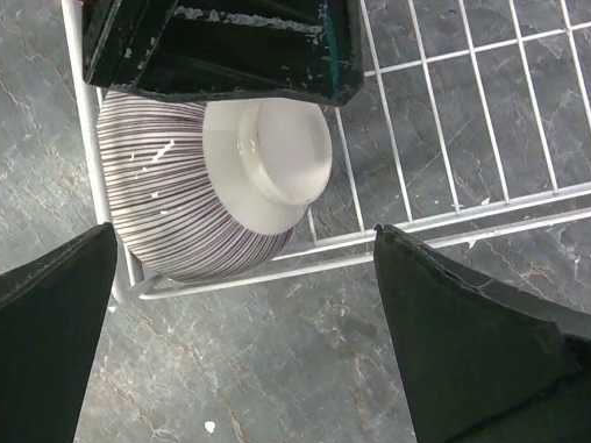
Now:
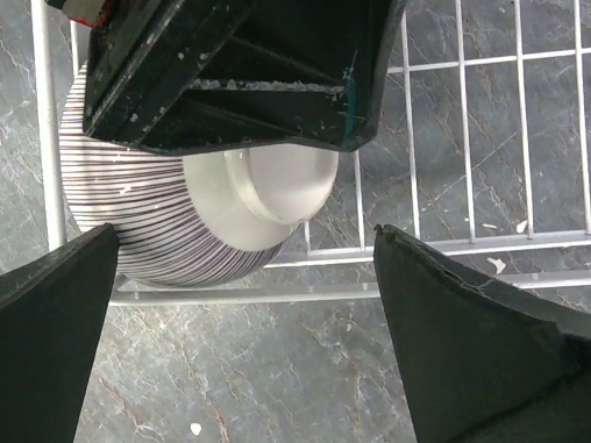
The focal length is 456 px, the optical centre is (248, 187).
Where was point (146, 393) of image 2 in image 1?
[159, 397]
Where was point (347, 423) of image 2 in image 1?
[351, 404]
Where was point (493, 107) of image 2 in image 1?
[447, 100]
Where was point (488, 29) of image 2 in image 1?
[433, 34]
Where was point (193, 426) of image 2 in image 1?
[207, 424]
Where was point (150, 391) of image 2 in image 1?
[163, 394]
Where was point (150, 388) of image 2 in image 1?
[163, 392]
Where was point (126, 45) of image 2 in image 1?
moved
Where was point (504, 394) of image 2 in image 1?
on the gripper
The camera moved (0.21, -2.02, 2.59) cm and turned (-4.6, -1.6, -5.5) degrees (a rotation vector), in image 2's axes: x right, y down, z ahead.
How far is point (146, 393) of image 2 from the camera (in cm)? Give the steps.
In image 1: (159, 397)
Lens distortion: small
Corrected for the turn = (159, 397) rotated by (4.6, 1.6, 5.5) degrees = (158, 345)
Shift in y = 345 - 393 = -48 px
Pixels from centre = 345 - 187 = 158 px
Depth = (focal length * move down - pixels from centre * move ahead) / shift = (456 * (-2.02) - 158 * 2.59) / (-48) = (-921.12 - 409.22) / (-48) = -1330.34 / (-48) = 27.7 cm
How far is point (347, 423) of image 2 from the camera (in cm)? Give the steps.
In image 1: (351, 404)
Lens distortion: small
Corrected for the turn = (351, 404) rotated by (4.6, 1.6, 5.5) degrees = (342, 371)
Shift in y = 371 - 423 = -52 px
Pixels from centre = 371 - 187 = 184 px
Depth = (focal length * move down - pixels from centre * move ahead) / shift = (456 * (-2.02) - 184 * 2.59) / (-52) = (-921.12 - 476.56) / (-52) = -1397.68 / (-52) = 26.9 cm
